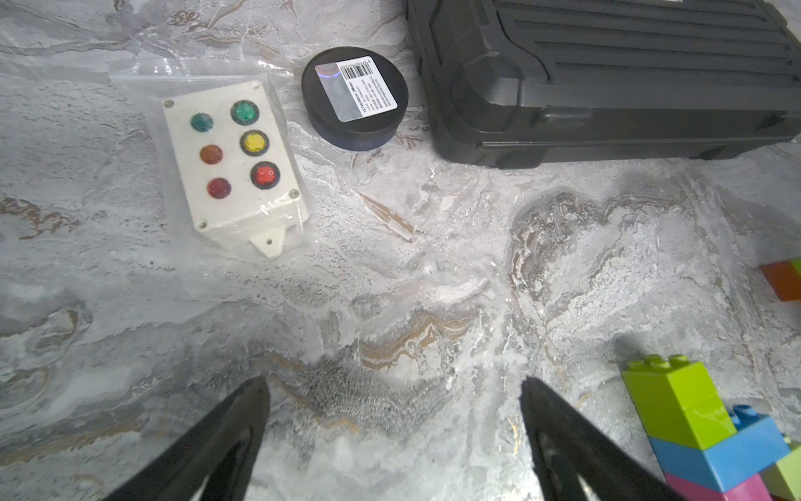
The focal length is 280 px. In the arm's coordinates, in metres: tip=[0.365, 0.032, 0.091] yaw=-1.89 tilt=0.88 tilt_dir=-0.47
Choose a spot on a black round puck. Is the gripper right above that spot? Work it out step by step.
Black round puck: at (354, 87)
Where the gripper would land: (370, 381)
Error right in the picture ≈ -0.022 m
Error up in the picture ≈ 0.194 m
Picture right, in the arm's axes = (cos(yaw), sin(yaw)) = (cos(-1.89), sin(-1.89)) = (-0.314, -0.949)
Picture up, in the arm's axes = (-sin(yaw), cos(yaw)) = (0.949, -0.314)
Move = error right × picture right + error up × picture up = -0.022 × (-0.314, -0.949) + 0.194 × (0.949, -0.314) = (0.191, -0.040) m
Target = tip + move = (0.365, 0.032) + (0.191, -0.040) = (0.556, -0.008) m
Distance to move = √(0.191² + (-0.040)²) = 0.195 m
Lined up (within 0.02 m)? 0.195 ≥ 0.02, so no
